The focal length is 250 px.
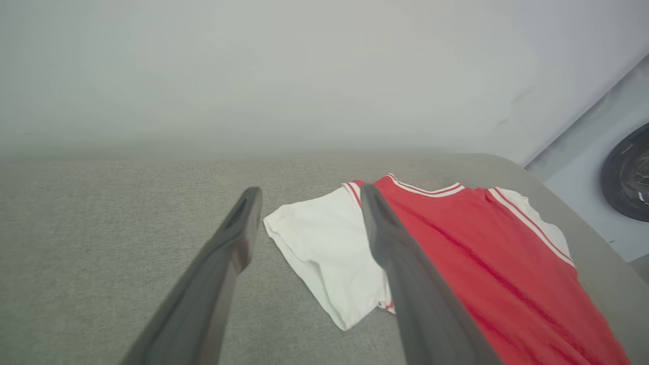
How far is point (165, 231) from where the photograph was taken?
0.23m

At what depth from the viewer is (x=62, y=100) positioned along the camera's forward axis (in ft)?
1.13

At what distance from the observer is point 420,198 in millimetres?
378

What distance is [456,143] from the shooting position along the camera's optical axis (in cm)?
67.9

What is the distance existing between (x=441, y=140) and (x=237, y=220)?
2.189 feet

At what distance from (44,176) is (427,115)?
0.64m

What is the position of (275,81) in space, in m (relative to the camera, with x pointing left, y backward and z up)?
(0.080, -0.416, 0.154)

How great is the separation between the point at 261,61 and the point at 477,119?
55.5cm

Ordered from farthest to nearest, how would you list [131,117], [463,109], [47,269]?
[463,109]
[131,117]
[47,269]

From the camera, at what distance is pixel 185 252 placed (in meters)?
0.23

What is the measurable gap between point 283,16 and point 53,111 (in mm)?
371

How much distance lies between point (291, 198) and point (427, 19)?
1.249 ft

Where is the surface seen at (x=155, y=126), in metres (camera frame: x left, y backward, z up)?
(0.281, -0.411, 0.078)

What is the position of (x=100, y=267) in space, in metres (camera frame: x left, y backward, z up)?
(0.182, -0.195, -0.078)

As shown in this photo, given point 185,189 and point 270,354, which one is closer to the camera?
point 270,354

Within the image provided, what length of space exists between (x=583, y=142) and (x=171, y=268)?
4.539ft

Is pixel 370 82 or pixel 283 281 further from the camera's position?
pixel 370 82

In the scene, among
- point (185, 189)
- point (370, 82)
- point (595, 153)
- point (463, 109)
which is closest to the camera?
point (185, 189)

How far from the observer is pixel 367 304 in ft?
0.76

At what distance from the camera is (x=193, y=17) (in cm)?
32.5

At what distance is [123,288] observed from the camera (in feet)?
0.62

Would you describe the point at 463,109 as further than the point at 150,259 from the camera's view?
Yes

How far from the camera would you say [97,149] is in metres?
0.41
